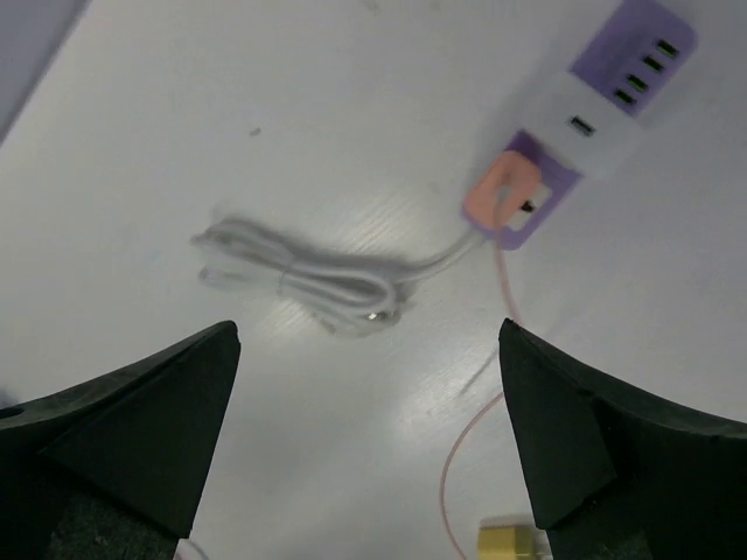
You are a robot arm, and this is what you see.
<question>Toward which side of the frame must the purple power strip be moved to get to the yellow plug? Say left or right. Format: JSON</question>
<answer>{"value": "left"}</answer>
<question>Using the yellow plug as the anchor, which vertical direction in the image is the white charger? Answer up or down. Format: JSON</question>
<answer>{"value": "up"}</answer>
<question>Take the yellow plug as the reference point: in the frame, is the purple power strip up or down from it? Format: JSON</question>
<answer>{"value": "up"}</answer>
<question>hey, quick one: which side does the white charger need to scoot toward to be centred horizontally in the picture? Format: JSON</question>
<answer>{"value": "left"}</answer>
